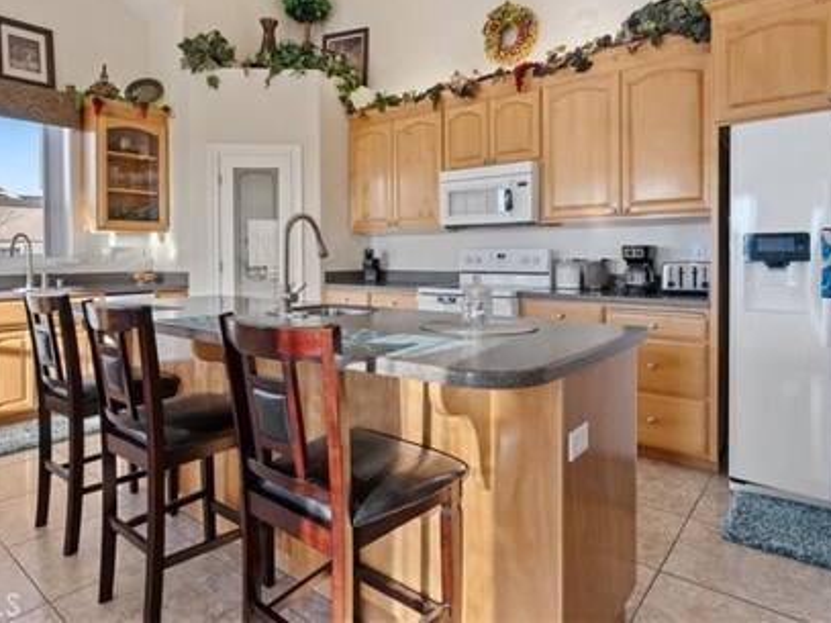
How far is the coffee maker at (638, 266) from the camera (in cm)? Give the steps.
Edges: (638, 244), (638, 294)
Real size ≈ 31.6 cm
Size in pixels = 294 − 244 = 50 px
Focal length ≈ 590 px
Distance from the camera = focal length × real size ÷ size in pixels = 590 × 31.6 ÷ 50 = 372.9 cm
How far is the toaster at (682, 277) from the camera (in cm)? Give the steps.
Edges: (660, 277), (709, 277)
Real size ≈ 29.4 cm
Size in pixels = 709 − 660 = 49 px
Distance from the camera = focal length × real size ÷ size in pixels = 590 × 29.4 ÷ 49 = 354.0 cm
